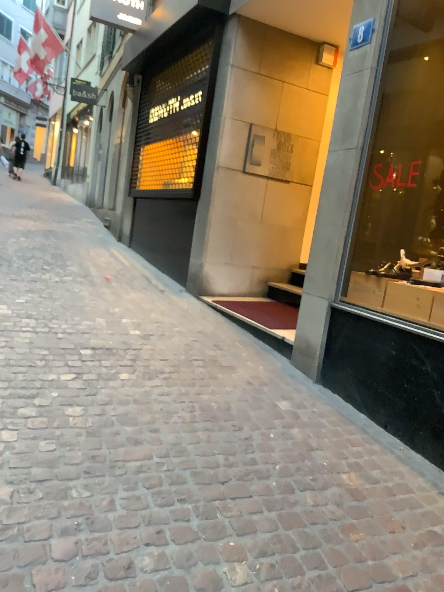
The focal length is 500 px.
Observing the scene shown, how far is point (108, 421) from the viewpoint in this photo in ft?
8.11

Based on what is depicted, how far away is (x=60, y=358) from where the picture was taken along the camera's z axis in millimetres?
3139

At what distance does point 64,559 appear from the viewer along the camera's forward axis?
158 centimetres

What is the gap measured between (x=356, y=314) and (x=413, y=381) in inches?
23.0

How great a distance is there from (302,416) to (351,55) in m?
2.42

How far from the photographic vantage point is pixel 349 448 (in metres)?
2.58

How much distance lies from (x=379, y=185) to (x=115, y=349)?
209 cm

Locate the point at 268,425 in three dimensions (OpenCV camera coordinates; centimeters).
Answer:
(25, 74, 269)

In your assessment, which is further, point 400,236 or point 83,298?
point 83,298

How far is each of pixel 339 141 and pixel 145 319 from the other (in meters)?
2.11

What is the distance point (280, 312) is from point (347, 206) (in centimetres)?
174

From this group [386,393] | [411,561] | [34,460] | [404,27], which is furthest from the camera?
[404,27]

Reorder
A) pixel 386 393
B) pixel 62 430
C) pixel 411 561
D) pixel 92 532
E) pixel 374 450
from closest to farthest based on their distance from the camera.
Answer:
1. pixel 92 532
2. pixel 411 561
3. pixel 62 430
4. pixel 374 450
5. pixel 386 393

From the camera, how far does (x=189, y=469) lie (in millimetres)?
2162

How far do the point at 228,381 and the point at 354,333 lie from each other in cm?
86

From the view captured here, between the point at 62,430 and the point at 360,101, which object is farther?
the point at 360,101

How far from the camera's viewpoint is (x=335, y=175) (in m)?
3.39

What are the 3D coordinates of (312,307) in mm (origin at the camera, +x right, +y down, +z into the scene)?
(638, 127, 3488)

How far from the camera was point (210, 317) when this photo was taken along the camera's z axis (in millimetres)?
4676

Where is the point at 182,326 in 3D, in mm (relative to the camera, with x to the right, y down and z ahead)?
(-328, 311, 4234)

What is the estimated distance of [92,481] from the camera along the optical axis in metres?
1.98

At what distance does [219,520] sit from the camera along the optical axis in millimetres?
1873

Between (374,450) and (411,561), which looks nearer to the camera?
(411,561)
